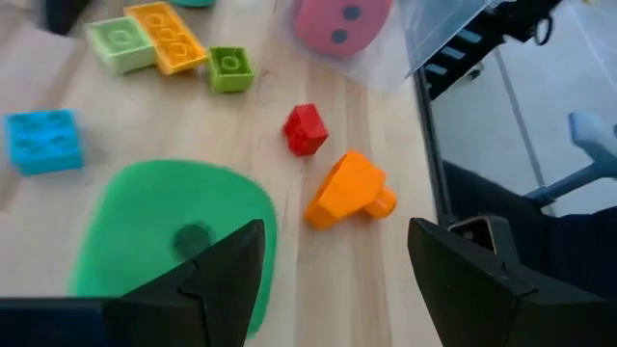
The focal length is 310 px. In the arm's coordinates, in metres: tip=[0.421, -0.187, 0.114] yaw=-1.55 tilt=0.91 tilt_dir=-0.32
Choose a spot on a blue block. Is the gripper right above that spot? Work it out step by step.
Blue block: pixel (43, 141)
Spot straight below the gripper: (254, 284)
Offset right in the picture ≈ -0.136 m
Offset up in the picture ≈ 0.068 m
Picture right, in the arm's axes = (cos(yaw), sin(yaw)) = (cos(-1.55), sin(-1.55)) = (0.021, -1.000)
Picture up, in the arm's axes = (-sin(yaw), cos(yaw)) = (1.000, 0.021)
Move = offset right × picture right + offset up × picture up = -0.136 × (0.021, -1.000) + 0.068 × (1.000, 0.021) = (0.065, 0.137) m
Goal = tip + move = (0.421, -0.187) + (0.065, 0.137) = (0.486, -0.050) m
Length of the move = √(0.065² + 0.137²) = 0.152 m
Lined up (within 0.02 m)? 0.152 ≥ 0.02, so no
